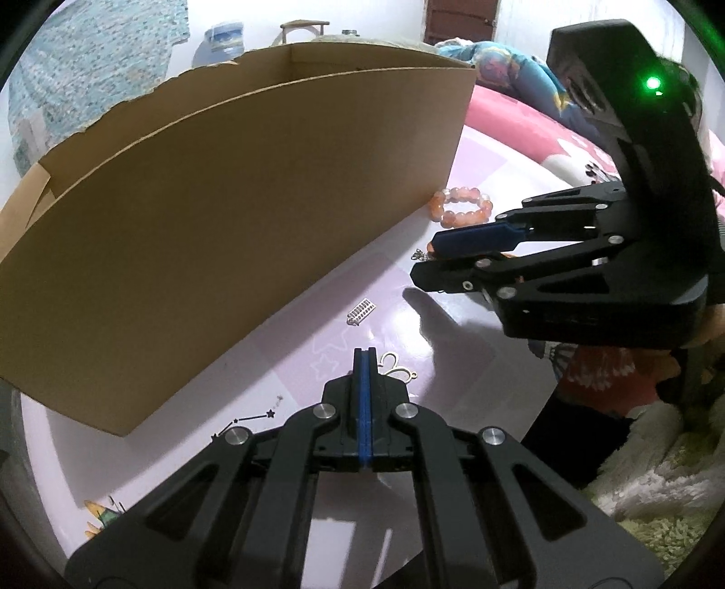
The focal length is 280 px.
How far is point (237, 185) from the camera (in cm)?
7.8
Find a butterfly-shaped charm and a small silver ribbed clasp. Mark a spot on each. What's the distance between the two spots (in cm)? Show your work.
Butterfly-shaped charm: at (393, 367), depth ≈ 13.4 cm
Small silver ribbed clasp: at (361, 311), depth ≈ 15.2 cm
Gap in the image plane ≈ 3.1 cm
Depth gap = 15.2 - 13.4 = 1.8 cm
Straight-line distance = √(gap in the image plane² + depth gap²) = √(3.1² + 1.8²) = 3.6 cm
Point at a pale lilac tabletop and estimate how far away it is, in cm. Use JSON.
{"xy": [290, 363], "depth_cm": 13.2}
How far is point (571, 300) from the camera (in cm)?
7.0
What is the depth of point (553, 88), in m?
0.38
